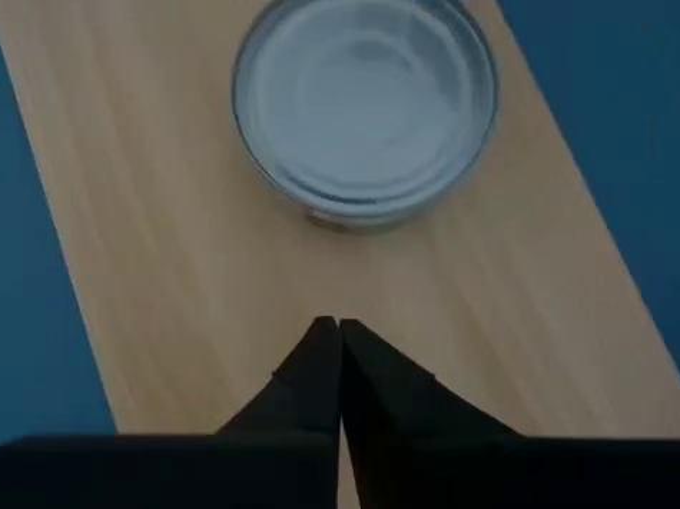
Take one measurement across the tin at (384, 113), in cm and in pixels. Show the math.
True size ≈ 8.4 cm
Opposite edges: (234, 113), (494, 113)
Size in pixels = 494 - 234 = 260 px
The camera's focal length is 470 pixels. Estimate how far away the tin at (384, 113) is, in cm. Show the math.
Distance from the camera = focal length × true size / size in pixels = 470 × 8.4 / 260 = 15.2 cm
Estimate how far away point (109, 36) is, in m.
0.195
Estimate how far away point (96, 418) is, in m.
0.218
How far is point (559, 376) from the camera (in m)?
0.166
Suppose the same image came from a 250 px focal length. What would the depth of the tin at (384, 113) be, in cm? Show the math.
Distance from the camera = focal length × true size / size in pixels = 250 × 8.4 / 260 = 8.1 cm
